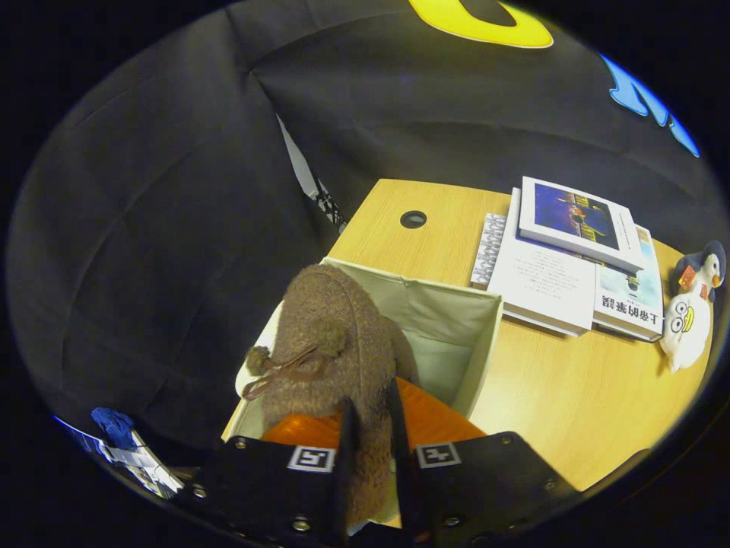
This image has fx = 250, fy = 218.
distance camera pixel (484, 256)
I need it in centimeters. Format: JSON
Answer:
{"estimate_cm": 38.0}
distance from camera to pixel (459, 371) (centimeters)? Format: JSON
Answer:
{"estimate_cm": 31.2}
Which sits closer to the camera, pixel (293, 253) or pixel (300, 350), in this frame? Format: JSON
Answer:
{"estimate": "pixel (300, 350)"}
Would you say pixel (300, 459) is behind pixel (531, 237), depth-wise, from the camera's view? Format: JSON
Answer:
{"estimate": false}
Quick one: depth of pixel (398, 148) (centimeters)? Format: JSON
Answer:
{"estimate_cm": 57.0}
